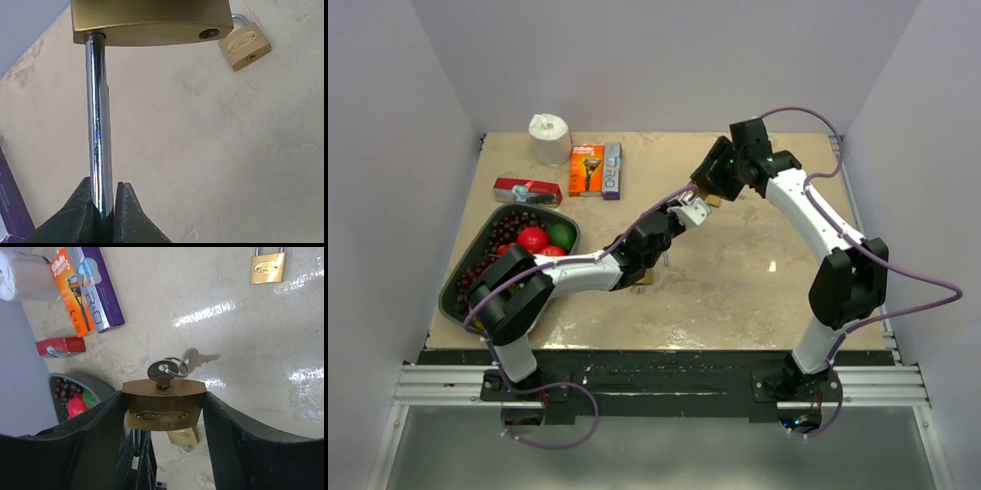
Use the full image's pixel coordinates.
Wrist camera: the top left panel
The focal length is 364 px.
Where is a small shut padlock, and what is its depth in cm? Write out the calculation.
Pixel: (245, 45)
Edges: (222, 50), (258, 28)
Size in the image = √((258 − 222)² + (50 − 28)²) = 42 px
Actual size ≈ 3.6 cm
Distance = focal length × actual size / size in the image = 364 × 3.6 / 42 = 31.2 cm
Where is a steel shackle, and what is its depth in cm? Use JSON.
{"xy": [97, 120], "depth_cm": 12.2}
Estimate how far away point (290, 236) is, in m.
0.246
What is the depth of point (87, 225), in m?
0.106
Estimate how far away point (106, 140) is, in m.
0.124
